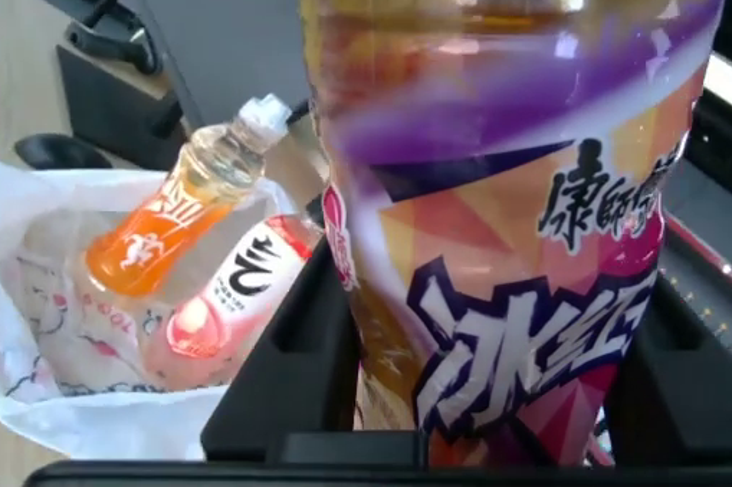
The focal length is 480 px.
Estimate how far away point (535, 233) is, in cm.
6.6
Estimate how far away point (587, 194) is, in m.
0.064
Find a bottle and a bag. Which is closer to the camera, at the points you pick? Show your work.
Bottle: pixel (197, 342), depth ≈ 37.3 cm
Bag: pixel (46, 400), depth ≈ 29.8 cm
Comparison: 29.8 < 37.3
Closer: bag
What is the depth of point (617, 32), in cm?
5.5
